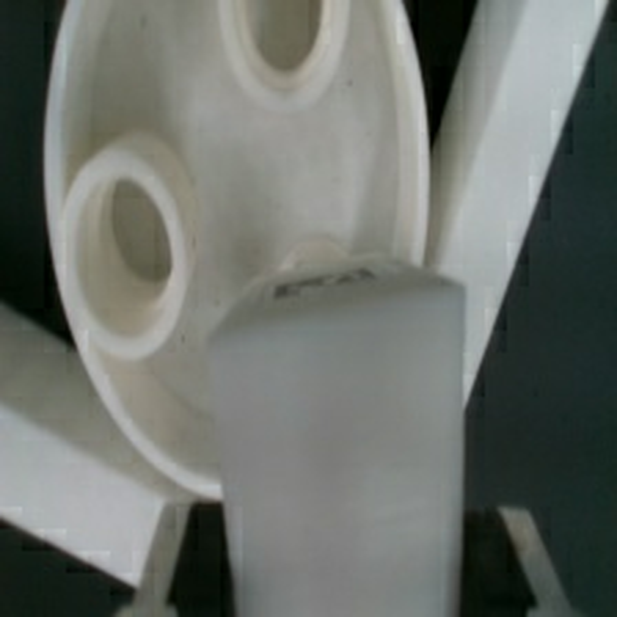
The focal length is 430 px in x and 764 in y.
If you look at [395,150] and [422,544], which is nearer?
[422,544]

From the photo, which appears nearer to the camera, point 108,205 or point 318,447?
point 318,447

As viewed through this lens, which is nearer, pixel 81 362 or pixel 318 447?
pixel 318 447

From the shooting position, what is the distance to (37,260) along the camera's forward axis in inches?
5.75

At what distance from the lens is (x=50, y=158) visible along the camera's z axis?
0.372ft

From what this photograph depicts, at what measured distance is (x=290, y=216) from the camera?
14.2 centimetres

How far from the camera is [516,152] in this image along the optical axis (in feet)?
0.401

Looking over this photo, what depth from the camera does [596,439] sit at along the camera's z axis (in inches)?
7.10

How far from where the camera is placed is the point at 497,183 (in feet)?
0.405

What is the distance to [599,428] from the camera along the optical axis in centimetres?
17.9

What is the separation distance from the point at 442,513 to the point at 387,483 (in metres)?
0.010

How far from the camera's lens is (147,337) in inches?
4.84

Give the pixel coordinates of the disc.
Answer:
(207, 331)

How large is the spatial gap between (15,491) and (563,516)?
205 mm

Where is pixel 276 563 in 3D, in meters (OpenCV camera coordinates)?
(-0.006, 0.025, 0.075)

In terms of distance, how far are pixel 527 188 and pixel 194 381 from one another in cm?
10.9

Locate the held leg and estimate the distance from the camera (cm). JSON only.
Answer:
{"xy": [345, 442], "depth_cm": 7.3}

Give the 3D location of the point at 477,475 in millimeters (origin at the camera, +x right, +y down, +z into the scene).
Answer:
(67, 39, 178)

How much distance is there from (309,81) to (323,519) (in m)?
0.076
